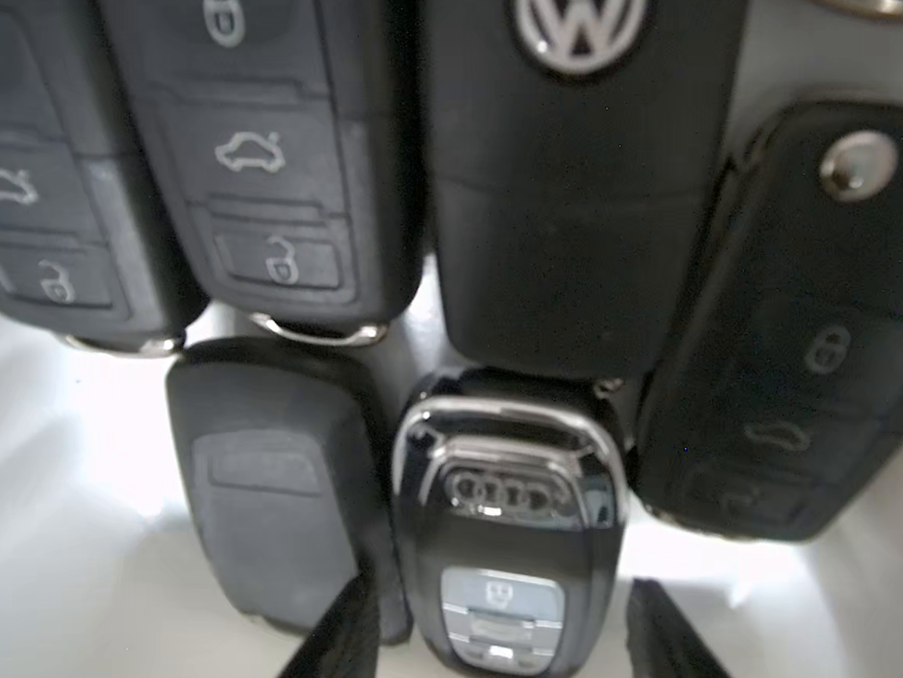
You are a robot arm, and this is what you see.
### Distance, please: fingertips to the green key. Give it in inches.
not in frame

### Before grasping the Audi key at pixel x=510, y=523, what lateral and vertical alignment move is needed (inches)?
left by 0.0 in; up by 0.8 in

